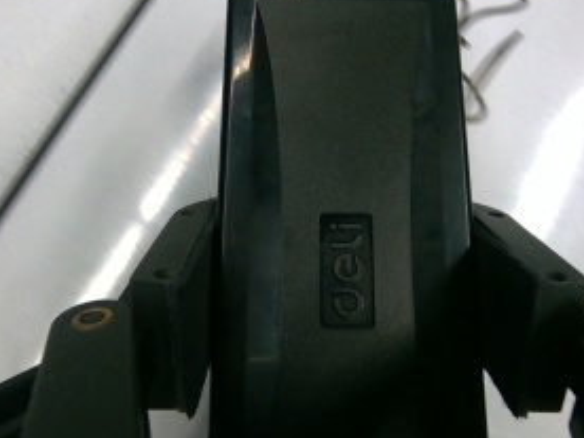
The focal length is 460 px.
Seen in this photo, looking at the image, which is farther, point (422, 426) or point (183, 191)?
point (183, 191)

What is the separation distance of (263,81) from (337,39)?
0.052 ft

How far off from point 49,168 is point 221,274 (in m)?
0.07

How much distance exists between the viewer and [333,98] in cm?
8.1

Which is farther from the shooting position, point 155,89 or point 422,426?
point 155,89

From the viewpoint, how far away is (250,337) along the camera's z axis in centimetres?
7.4

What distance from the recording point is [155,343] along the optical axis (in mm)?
66

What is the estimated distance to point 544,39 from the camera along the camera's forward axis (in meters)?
0.13

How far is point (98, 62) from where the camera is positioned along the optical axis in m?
0.13

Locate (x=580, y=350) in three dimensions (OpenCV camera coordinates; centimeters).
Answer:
(4.0, 1.8, 6.3)

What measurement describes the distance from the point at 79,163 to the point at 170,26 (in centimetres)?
4.5

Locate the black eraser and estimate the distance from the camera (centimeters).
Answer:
(339, 163), 7.9 centimeters

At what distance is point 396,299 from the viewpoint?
7.6 centimetres

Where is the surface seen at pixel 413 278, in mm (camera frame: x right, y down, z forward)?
(20, 10, 76)

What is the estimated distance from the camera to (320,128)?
0.263ft

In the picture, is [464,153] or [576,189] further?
[576,189]

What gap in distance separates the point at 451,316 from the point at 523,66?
8.5 centimetres

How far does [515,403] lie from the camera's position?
0.226ft
